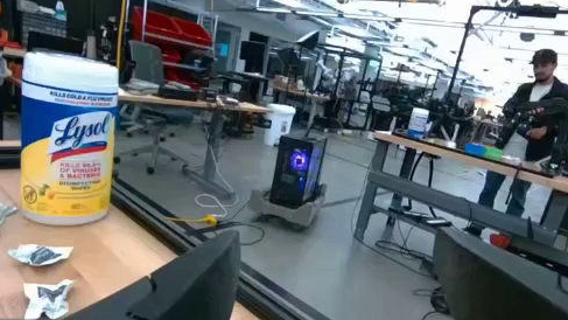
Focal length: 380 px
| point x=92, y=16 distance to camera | 4.719 m |
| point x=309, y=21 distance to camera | 5.647 m |
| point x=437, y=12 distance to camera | 5.068 m |
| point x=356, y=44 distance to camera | 5.548 m |
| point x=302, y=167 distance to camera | 2.851 m |
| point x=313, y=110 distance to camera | 5.327 m |
